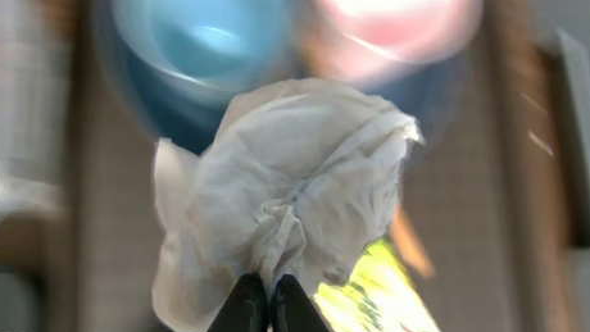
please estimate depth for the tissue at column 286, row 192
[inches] It's about 3.8 inches away.
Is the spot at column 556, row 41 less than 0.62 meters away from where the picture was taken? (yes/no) yes
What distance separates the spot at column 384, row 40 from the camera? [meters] Somewhere near 0.206 meters.
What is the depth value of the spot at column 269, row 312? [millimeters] Maybe 88 millimeters.
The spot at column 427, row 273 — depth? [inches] About 11.1 inches.
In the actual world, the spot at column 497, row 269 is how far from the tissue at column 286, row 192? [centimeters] Best guess: 24.5 centimeters.
